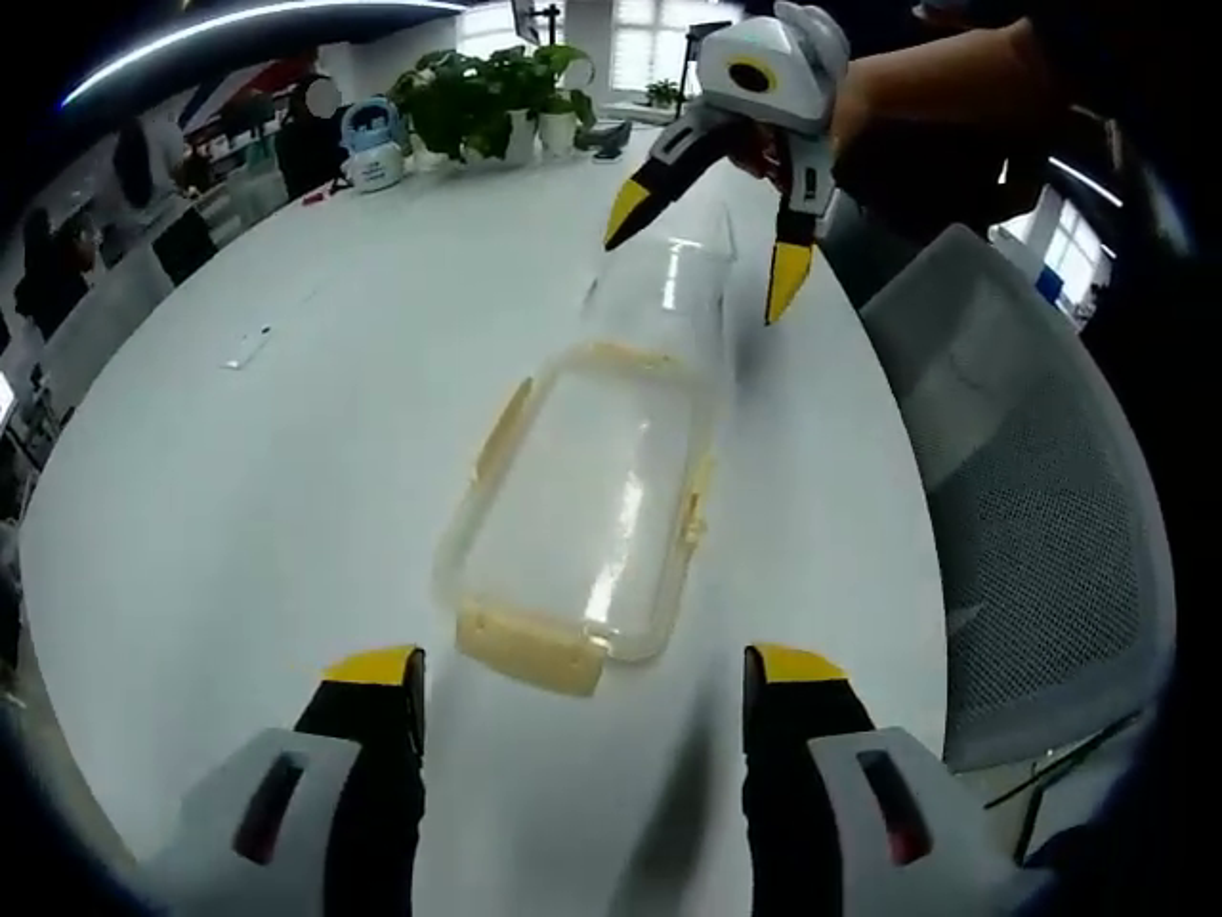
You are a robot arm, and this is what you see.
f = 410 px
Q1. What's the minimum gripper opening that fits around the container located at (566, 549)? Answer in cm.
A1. 12.1 centimetres

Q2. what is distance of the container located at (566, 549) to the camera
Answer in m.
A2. 0.183 metres

